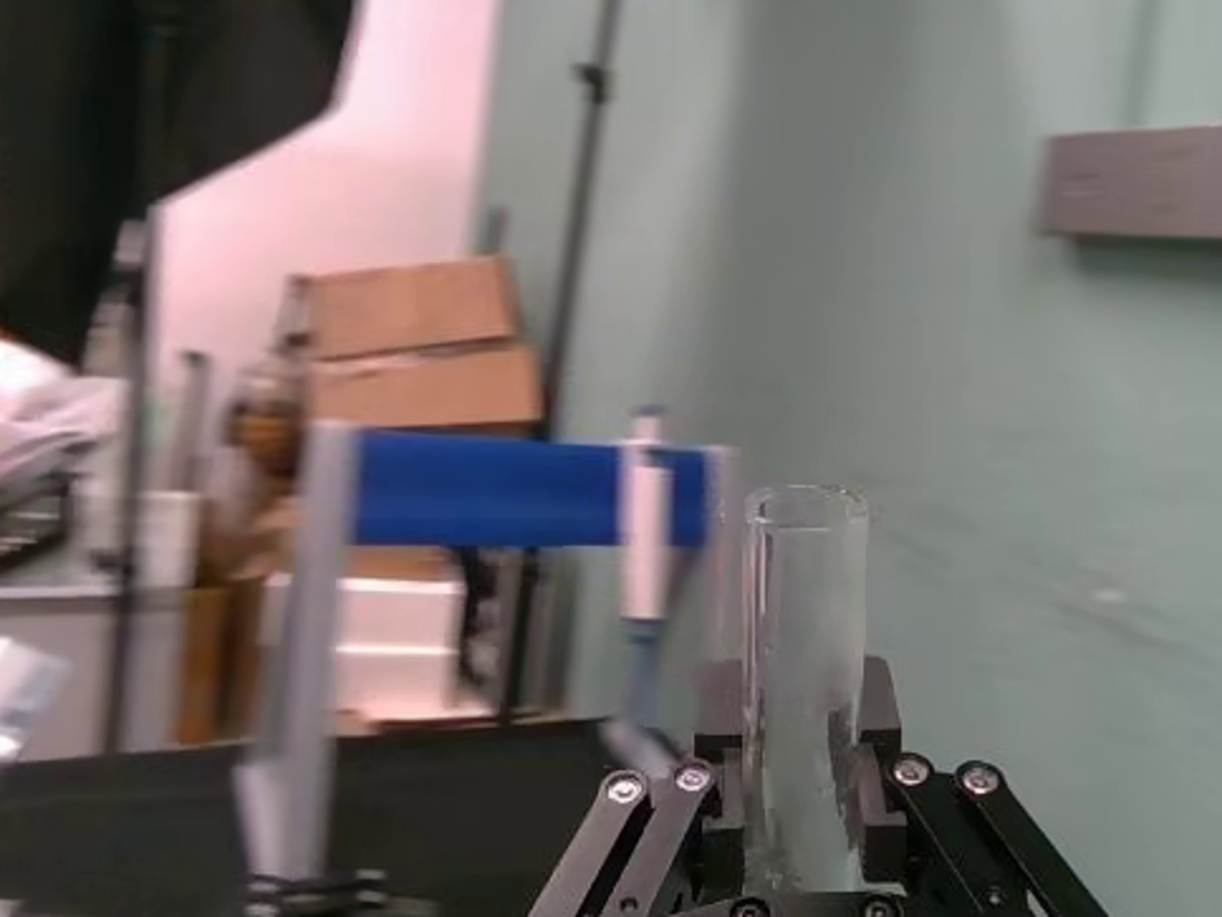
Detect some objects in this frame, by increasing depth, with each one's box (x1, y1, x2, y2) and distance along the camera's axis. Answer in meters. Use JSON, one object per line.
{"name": "blue and grey rack", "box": [237, 412, 740, 882], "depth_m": 0.683}
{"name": "white storage box", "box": [336, 647, 454, 720], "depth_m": 1.698}
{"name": "white storage box", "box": [263, 573, 465, 649], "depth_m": 1.699}
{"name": "cardboard box", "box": [308, 255, 518, 361], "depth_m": 1.787}
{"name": "cardboard box", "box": [308, 341, 543, 429], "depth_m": 1.839}
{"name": "cardboard box", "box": [227, 495, 452, 586], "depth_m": 1.975}
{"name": "cardboard box", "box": [174, 589, 230, 745], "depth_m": 1.987}
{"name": "cardboard box", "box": [220, 573, 268, 740], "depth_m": 2.047}

